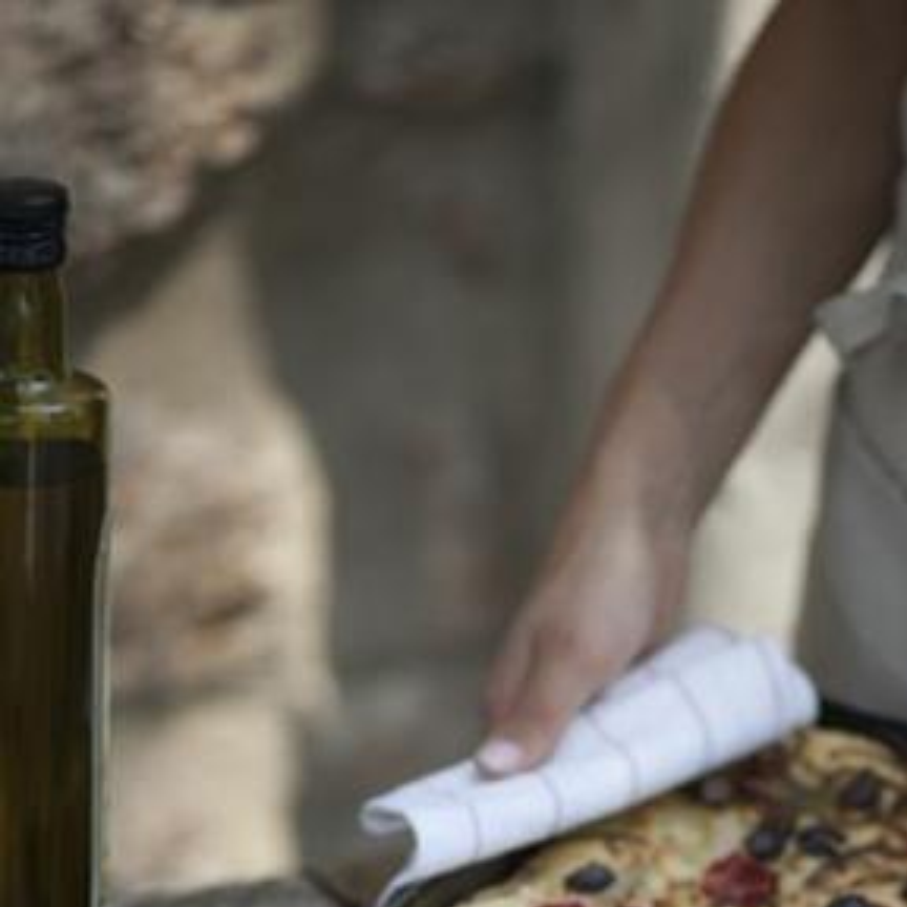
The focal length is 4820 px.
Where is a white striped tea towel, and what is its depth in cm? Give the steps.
Location: (606, 754)
Endpoints: (382, 895), (798, 666)
Size in the image = sqrt((798 - 382)^2 + (895 - 666)^2) = 475 px
True size: about 17.7 cm
Depth = focal length * true size / size in the image = 4820 * 17.7 / 475 = 179.6 cm
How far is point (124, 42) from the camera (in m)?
2.479
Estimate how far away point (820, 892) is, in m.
1.733
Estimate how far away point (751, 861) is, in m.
1.757
